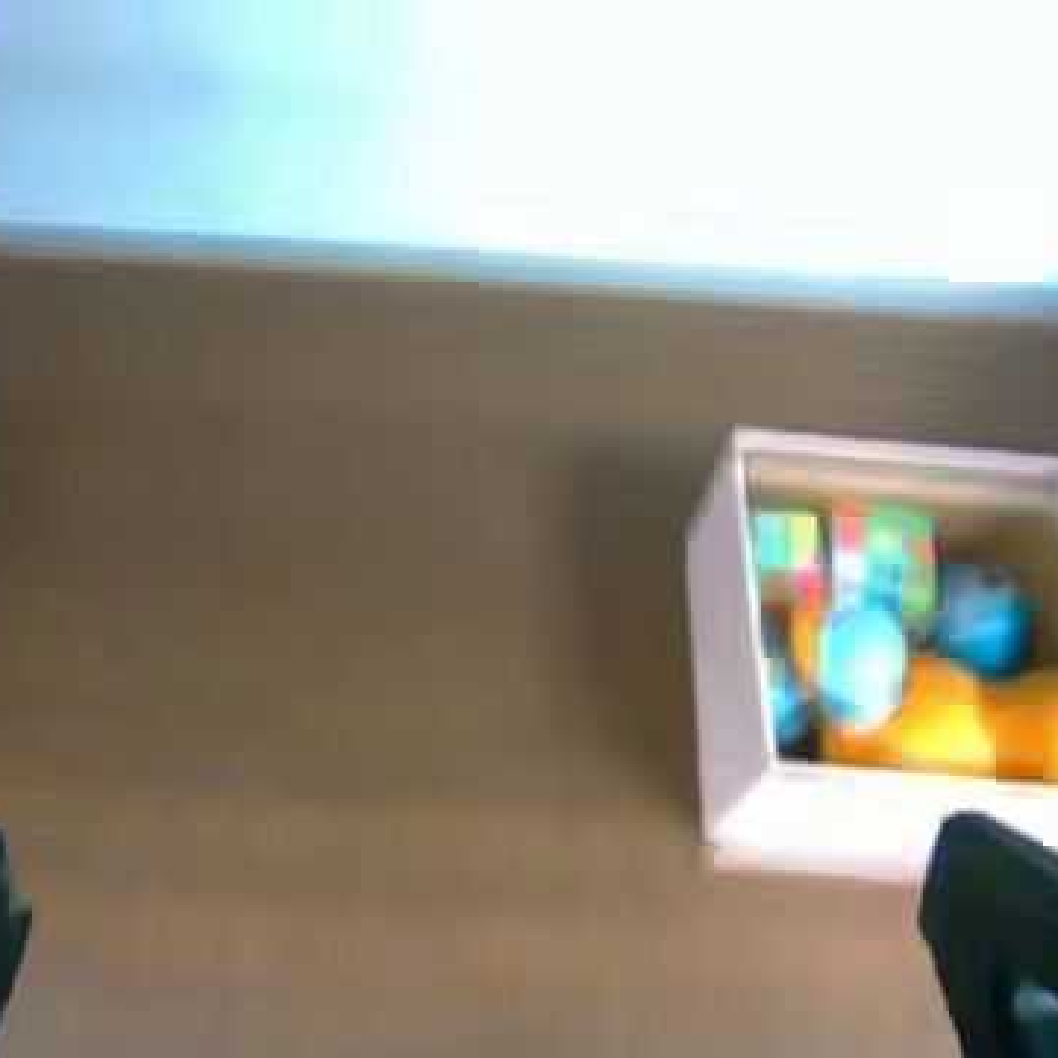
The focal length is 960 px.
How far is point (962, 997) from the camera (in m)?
0.09
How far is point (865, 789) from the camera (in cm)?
40.7
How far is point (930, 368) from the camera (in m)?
0.69
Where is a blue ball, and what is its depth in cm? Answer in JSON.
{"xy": [985, 618], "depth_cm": 50.2}
